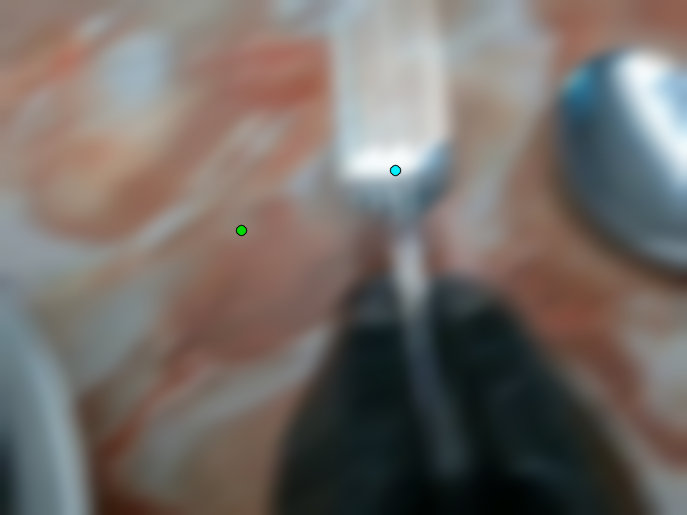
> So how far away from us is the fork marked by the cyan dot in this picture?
13.1 cm.
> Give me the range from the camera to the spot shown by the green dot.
15.2 cm.
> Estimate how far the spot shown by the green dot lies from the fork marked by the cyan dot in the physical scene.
4.5 cm.
